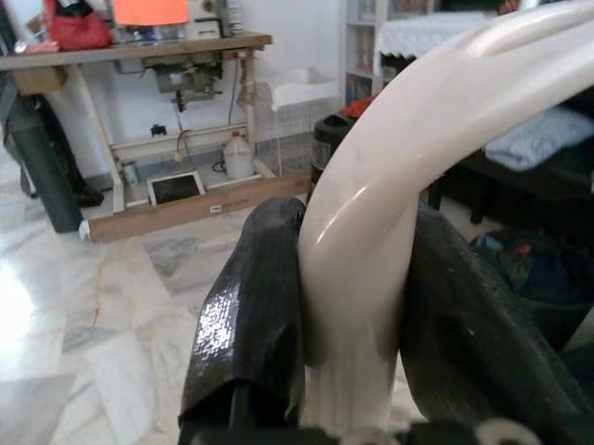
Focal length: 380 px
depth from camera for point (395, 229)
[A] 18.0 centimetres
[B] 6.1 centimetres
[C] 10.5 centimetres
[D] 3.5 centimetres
[B]
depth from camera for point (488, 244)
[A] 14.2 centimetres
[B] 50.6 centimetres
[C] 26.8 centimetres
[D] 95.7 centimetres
[D]
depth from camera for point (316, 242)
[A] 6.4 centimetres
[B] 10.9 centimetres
[A]
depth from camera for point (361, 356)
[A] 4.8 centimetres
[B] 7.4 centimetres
[B]
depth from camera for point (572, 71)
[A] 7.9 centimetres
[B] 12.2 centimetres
[A]
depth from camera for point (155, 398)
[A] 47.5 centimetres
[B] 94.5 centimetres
[B]
